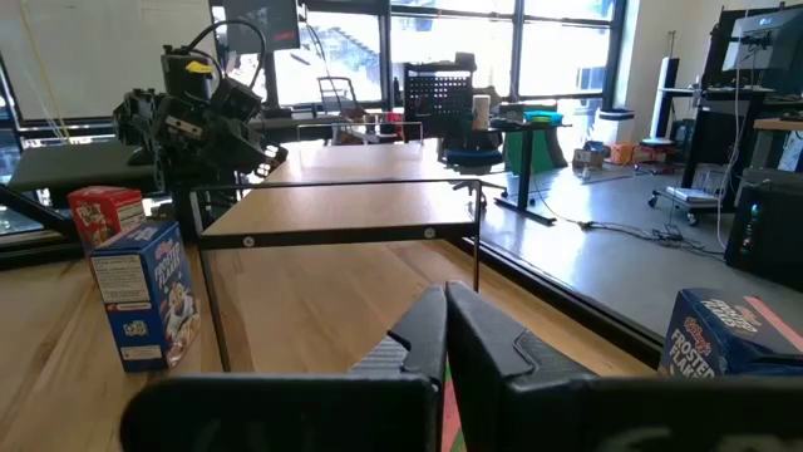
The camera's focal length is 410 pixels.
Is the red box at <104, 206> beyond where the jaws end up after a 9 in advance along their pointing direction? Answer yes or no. yes
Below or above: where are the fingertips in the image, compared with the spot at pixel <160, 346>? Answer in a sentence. The fingertips appear above the spot at pixel <160, 346> in the image.
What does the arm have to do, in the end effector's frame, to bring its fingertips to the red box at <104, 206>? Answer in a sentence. It's 12.6 in to the left, 2.7 in down and 11.5 in forward in the gripper's frame.
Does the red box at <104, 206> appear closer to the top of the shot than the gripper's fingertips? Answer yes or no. Yes.
